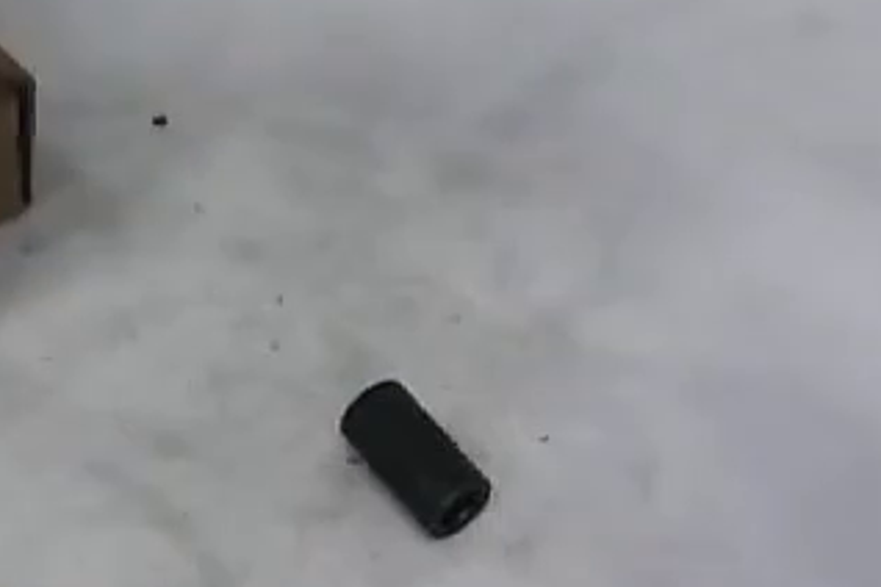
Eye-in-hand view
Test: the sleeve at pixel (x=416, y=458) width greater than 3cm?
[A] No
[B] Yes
[A]
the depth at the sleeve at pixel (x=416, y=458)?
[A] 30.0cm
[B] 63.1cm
[A]
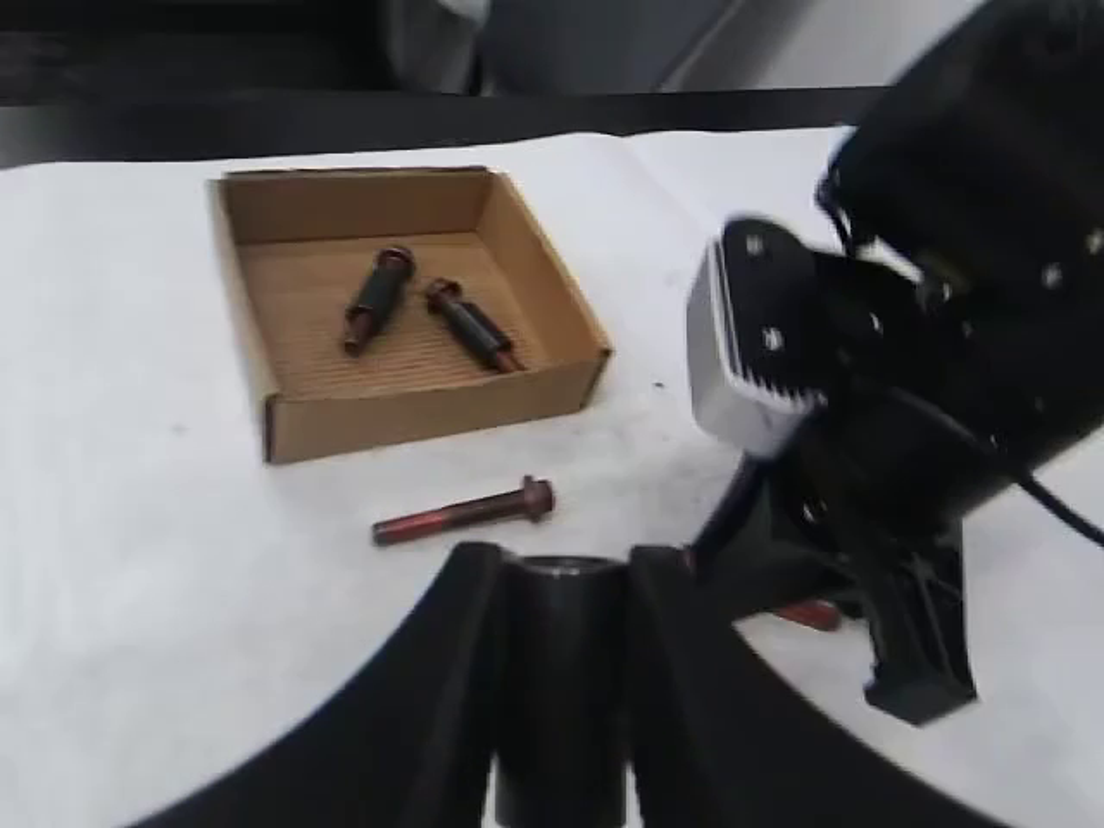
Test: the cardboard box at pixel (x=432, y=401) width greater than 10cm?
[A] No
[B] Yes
[B]
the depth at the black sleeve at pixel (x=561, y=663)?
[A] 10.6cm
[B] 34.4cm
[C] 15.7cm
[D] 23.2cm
[A]
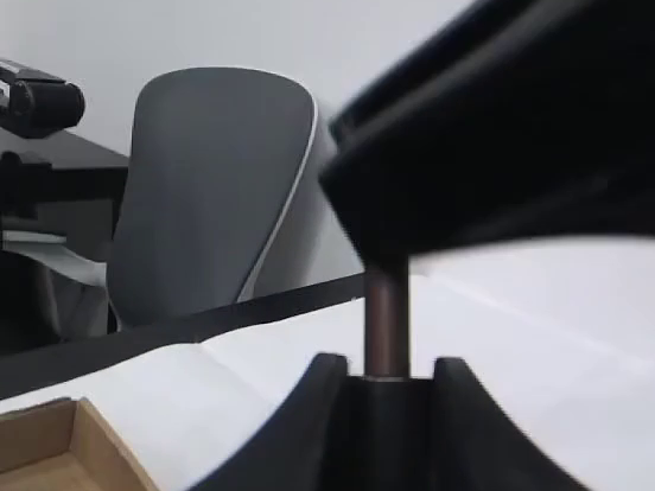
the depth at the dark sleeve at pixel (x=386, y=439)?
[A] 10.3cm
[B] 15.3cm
[A]
